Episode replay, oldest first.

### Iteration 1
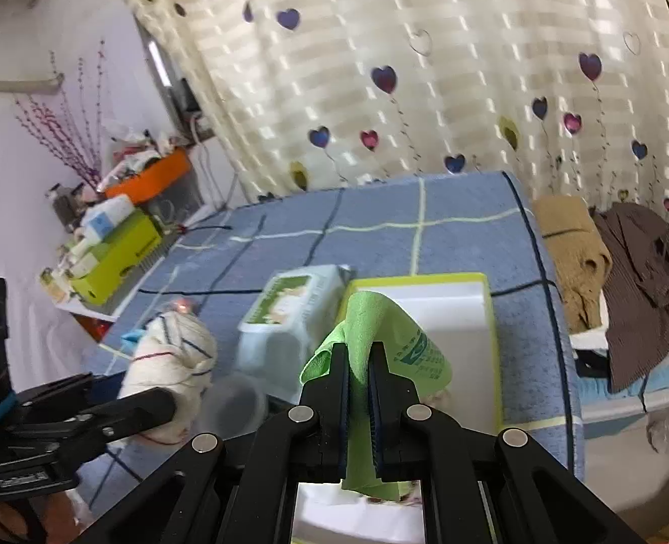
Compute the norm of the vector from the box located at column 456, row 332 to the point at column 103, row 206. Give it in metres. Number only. 0.835
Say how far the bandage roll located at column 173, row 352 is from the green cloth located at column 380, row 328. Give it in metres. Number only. 0.104

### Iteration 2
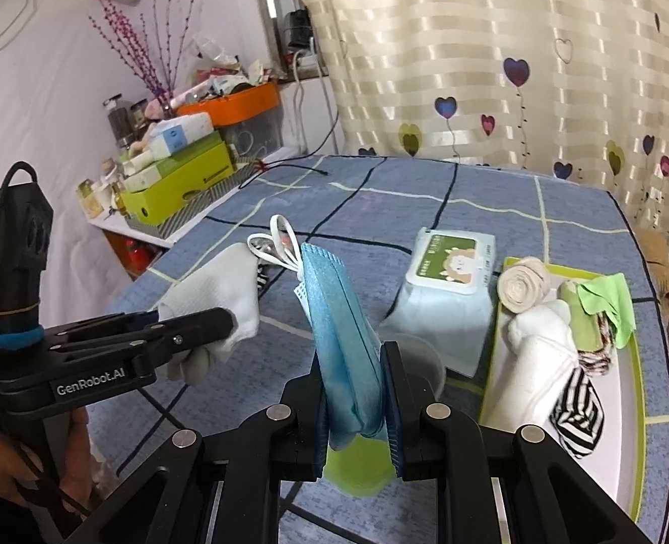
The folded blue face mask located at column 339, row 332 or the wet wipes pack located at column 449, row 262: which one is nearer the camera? folded blue face mask
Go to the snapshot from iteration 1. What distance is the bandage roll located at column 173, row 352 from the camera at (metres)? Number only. 0.139
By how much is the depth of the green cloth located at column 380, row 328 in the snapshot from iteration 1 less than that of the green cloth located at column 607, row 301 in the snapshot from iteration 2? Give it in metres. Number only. 0.095

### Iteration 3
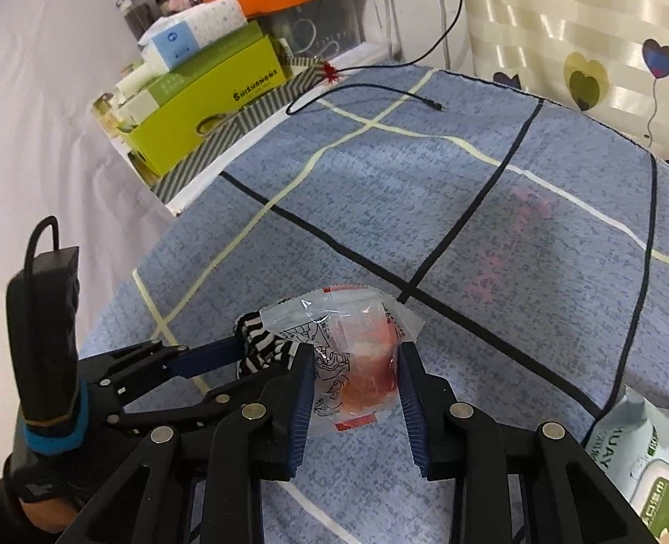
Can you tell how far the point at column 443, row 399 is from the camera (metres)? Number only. 0.080
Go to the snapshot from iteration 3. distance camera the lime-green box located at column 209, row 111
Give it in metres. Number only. 0.398
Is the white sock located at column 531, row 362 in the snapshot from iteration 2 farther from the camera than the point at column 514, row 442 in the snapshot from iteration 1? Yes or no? yes
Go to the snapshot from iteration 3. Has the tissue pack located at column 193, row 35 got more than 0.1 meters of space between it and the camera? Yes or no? yes
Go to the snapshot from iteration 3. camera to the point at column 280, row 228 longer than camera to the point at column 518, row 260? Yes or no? yes
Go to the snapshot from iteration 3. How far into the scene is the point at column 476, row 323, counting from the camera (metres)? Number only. 0.185
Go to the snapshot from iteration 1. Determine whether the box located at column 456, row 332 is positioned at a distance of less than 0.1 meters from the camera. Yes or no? no
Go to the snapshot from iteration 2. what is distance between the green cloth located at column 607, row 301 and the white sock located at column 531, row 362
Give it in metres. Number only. 0.129
